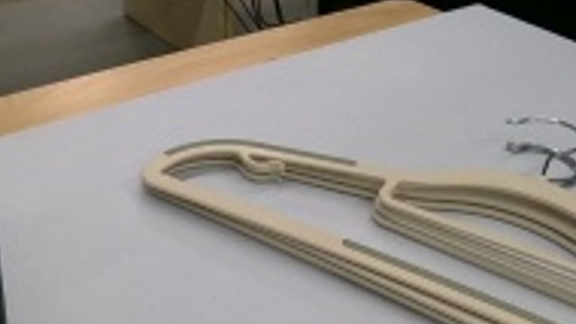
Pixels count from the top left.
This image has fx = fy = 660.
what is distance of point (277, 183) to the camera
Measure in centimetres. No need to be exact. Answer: 42 centimetres
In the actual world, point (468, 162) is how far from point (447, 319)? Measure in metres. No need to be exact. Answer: 0.16 metres
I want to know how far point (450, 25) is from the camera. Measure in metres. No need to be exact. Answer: 0.68 metres
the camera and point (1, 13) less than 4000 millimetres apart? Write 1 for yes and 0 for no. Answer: 1
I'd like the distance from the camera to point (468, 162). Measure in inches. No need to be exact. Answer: 18 inches
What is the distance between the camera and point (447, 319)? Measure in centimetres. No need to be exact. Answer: 33 centimetres
